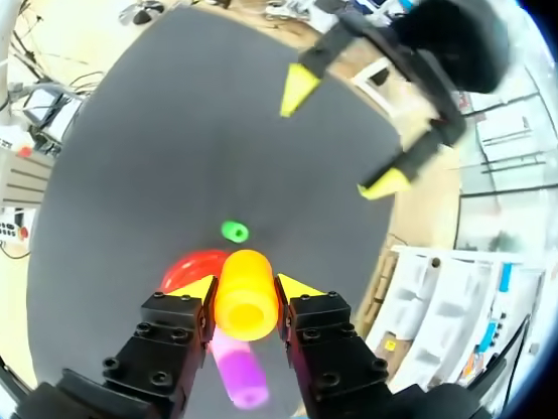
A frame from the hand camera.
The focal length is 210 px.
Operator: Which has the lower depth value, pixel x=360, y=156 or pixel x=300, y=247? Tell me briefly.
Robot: Pixel x=300, y=247 is nearer the lens.
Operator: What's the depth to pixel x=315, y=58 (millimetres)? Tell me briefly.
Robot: The camera is 118mm from pixel x=315, y=58.
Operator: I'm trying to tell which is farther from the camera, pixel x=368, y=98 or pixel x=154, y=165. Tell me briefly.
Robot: My answer is pixel x=368, y=98.
